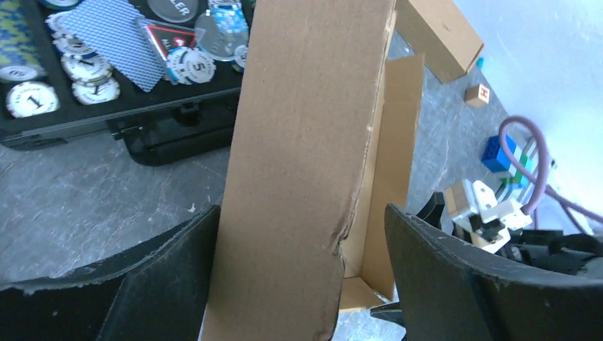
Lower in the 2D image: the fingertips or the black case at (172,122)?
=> In the 2D image, the fingertips appear lower than the black case at (172,122).
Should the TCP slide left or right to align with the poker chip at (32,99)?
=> Left, no doubt.
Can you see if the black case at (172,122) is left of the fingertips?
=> yes
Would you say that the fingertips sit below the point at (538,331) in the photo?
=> No.
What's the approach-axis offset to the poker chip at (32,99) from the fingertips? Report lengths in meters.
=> 0.149 m more.
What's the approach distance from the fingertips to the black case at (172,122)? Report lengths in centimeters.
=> Approx. 17.9 cm.
